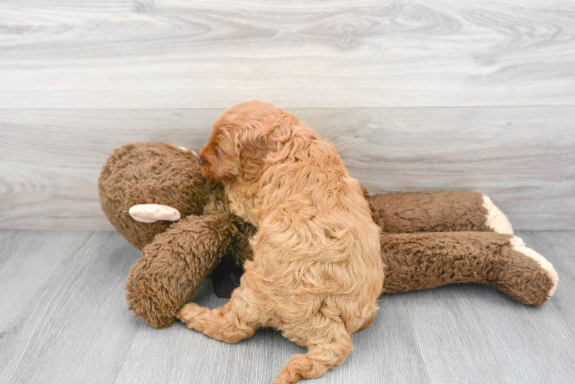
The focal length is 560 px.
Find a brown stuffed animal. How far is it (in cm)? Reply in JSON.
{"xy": [222, 234], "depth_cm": 65.3}
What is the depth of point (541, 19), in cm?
71.2
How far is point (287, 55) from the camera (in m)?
0.726
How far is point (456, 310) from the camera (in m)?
0.676
